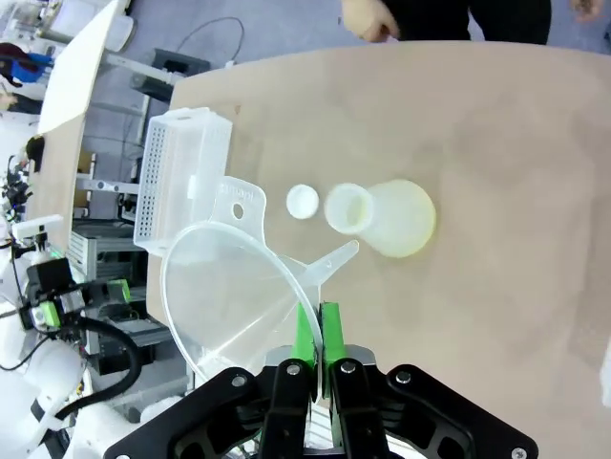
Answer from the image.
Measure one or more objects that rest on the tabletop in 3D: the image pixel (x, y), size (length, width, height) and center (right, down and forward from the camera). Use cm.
- translucent plastic bottle: [397, 218], [8.5, 7.3, 16.4], [9.9, -1.6, 38.2] cm

